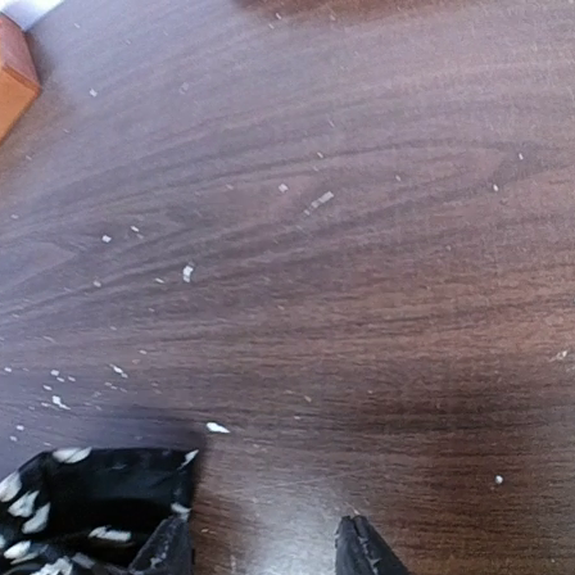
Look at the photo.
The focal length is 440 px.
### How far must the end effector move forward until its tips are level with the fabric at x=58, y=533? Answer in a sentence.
The forward offset of the fabric at x=58, y=533 from the gripper's fingertips along the tool axis is 33 mm.

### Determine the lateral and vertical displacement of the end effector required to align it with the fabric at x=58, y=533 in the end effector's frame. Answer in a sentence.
To center the fabric at x=58, y=533 on the tool axis, the gripper moves 79 mm left and 52 mm down.

